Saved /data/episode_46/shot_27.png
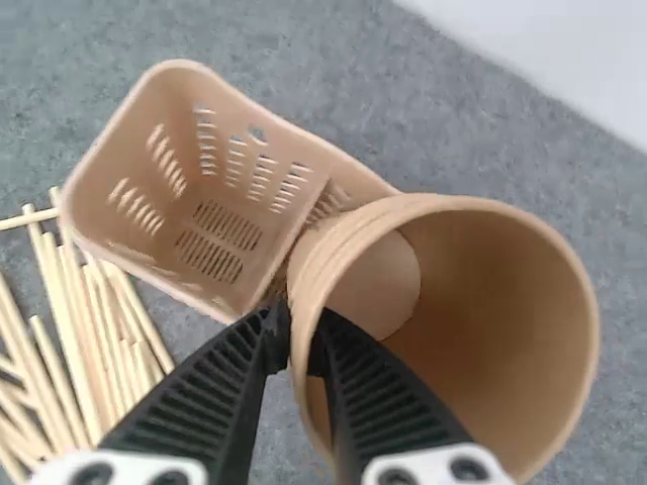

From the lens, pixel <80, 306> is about twenty-eight centimetres away.
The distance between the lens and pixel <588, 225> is thirty-nine centimetres.
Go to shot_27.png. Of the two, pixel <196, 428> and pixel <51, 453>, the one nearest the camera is pixel <196, 428>.
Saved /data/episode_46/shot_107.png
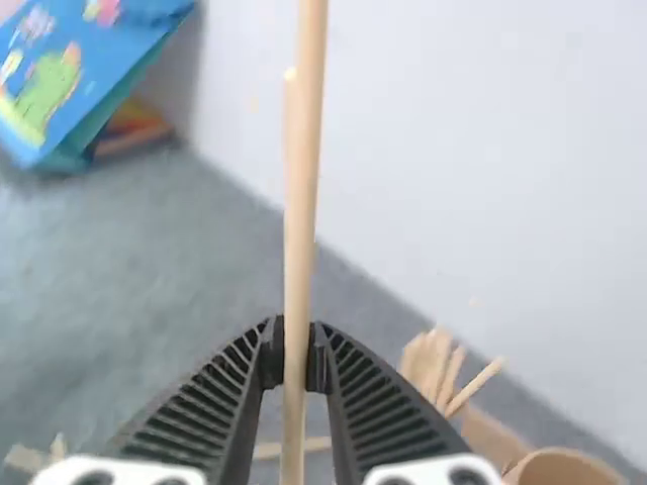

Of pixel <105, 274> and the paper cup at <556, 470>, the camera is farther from pixel <105, 274>.
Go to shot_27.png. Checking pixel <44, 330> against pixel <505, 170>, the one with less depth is pixel <44, 330>.
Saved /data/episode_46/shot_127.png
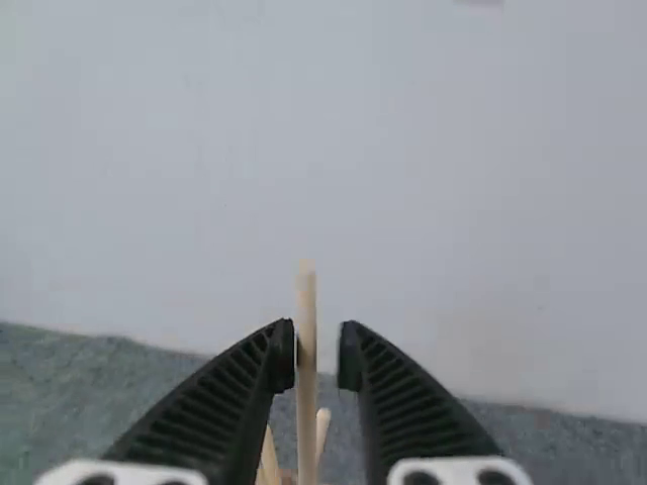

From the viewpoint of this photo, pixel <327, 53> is thirty-one centimetres away.
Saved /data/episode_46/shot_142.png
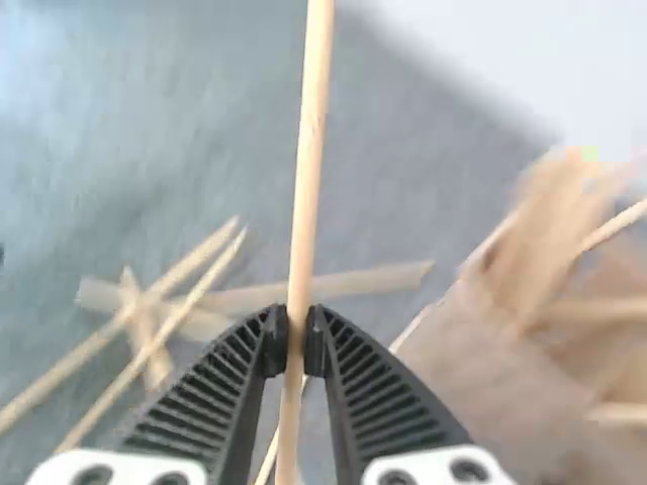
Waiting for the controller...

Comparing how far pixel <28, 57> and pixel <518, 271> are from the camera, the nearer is pixel <518, 271>.
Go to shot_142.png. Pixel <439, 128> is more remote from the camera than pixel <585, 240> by twenty-five centimetres.
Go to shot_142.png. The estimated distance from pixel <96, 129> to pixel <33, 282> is fourteen centimetres.
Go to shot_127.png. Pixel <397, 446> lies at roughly eight centimetres from the camera.
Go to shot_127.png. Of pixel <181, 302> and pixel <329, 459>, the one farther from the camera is pixel <181, 302>.
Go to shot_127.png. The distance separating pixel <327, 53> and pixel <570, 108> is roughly seventeen centimetres.
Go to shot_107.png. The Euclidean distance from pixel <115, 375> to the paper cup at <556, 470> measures thirty-four centimetres.
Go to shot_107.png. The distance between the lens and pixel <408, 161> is forty-seven centimetres.
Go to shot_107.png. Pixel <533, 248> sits forty-four centimetres from the camera.
